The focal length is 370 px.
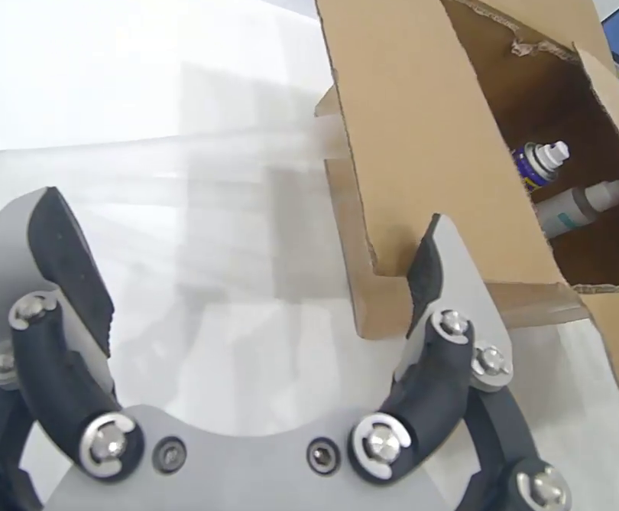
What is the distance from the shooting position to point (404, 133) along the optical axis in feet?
0.558

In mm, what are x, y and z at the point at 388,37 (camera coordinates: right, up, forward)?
(44, 117, 190)

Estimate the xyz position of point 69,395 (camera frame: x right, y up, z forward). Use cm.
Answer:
(-4.6, -2.8, 6.7)

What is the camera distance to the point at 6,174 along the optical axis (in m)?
0.209

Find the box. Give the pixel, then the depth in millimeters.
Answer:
(400, 101), 176 millimeters

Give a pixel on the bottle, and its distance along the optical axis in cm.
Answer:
(572, 211), 39.5 cm

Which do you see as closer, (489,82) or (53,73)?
(53,73)

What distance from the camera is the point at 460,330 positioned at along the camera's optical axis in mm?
92

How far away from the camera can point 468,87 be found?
8.21 inches

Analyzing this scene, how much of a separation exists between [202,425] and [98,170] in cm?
19.0

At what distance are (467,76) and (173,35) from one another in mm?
274

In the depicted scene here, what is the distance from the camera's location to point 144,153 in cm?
27.0

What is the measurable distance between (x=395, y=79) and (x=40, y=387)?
0.186 meters

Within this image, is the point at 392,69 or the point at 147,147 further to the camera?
the point at 147,147

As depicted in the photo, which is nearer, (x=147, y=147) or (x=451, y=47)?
(x=451, y=47)

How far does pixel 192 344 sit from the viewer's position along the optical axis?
24.8 cm

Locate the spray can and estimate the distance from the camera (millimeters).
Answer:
(537, 161), 361 millimeters

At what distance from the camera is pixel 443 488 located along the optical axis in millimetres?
317

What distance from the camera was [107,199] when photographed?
244 mm

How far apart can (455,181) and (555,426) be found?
366 mm
